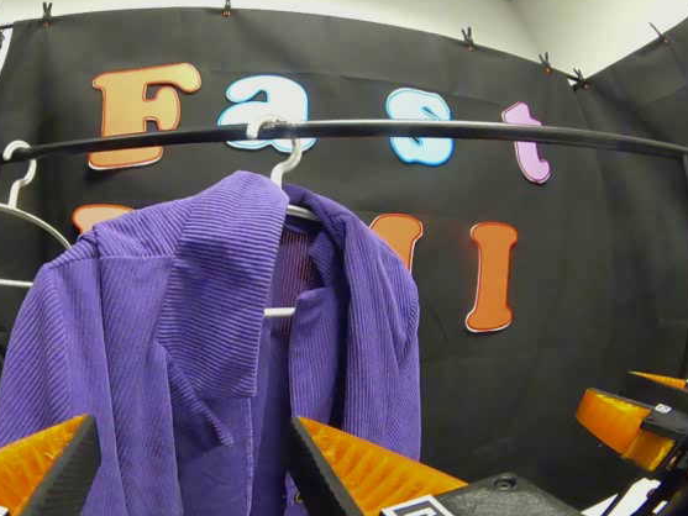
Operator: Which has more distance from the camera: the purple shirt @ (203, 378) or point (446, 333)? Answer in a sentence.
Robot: The more distant is point (446, 333).
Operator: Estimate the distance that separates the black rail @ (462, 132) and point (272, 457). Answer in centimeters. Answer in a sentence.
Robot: It comes to 37.8 centimetres.
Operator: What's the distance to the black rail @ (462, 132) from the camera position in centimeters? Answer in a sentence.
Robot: I'd estimate 33.9 centimetres.
